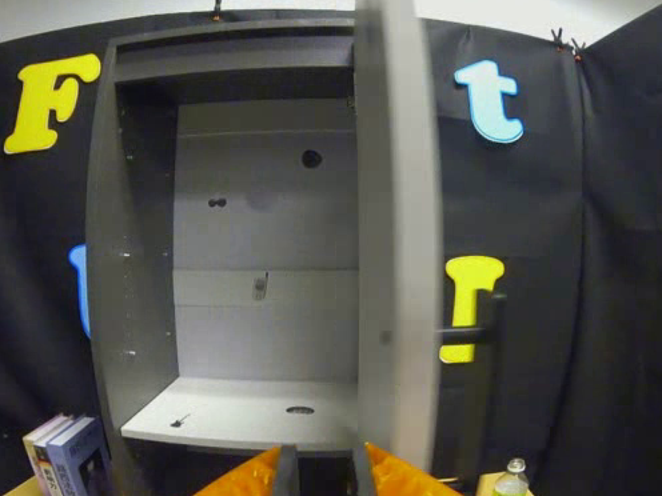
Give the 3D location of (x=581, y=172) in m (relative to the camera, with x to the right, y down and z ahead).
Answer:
(0.696, -0.246, 1.063)

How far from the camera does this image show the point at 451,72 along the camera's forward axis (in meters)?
1.048

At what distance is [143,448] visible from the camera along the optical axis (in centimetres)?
57.2

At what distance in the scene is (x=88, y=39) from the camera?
90.3 centimetres

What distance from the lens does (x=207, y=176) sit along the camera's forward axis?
2.604 ft

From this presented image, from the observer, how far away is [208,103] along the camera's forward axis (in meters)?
0.789

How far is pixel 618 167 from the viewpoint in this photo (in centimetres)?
95.4

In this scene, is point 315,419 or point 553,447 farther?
point 553,447

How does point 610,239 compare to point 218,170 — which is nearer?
point 218,170

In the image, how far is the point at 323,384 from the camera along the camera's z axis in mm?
740

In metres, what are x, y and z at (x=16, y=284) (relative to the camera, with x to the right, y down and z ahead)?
(-0.769, 0.095, 0.869)

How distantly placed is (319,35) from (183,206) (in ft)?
1.437

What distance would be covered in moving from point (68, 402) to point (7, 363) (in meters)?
0.213

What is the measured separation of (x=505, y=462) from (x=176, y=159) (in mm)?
1228

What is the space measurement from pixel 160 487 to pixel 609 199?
4.159ft

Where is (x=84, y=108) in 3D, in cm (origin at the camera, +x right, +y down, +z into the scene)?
(-60.5, -40.2, 91.0)

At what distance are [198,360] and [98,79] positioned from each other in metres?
0.818

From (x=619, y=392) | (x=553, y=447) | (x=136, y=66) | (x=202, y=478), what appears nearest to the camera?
(x=136, y=66)

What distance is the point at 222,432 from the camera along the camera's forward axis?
0.516 metres

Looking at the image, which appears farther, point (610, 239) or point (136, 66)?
point (610, 239)

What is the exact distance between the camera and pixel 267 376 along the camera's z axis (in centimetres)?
79.2

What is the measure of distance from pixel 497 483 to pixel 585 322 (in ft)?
2.056

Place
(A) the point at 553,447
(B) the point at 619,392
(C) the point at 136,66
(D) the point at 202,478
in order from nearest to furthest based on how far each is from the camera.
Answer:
(C) the point at 136,66
(D) the point at 202,478
(B) the point at 619,392
(A) the point at 553,447
